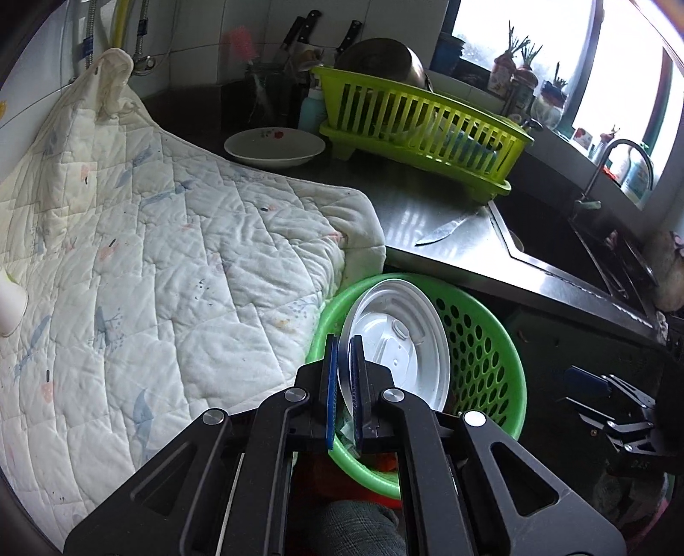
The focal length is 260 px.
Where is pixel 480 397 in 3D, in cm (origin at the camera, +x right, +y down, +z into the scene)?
(19.1, 17.1, 30.7)

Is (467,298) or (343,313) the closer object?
(343,313)

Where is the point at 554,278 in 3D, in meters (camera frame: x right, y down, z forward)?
(0.382, 0.003, 0.369)

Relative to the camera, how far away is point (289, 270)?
0.250 metres

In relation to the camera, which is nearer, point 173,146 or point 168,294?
point 168,294

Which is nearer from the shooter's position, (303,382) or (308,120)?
(303,382)

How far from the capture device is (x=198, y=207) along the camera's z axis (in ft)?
0.963

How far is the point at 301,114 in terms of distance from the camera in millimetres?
504

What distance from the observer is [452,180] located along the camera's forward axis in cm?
52.8

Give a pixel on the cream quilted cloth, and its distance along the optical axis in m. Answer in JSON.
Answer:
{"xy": [171, 264], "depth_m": 0.228}

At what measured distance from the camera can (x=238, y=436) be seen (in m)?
0.065

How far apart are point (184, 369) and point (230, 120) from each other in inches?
23.19

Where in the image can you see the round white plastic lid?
(399,338)

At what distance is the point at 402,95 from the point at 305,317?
0.378m

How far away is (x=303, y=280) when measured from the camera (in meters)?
0.248

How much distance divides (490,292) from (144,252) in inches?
17.80

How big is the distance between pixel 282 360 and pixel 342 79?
422 millimetres

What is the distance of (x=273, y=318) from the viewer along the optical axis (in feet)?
0.708

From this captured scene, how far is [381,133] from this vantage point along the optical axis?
0.418m
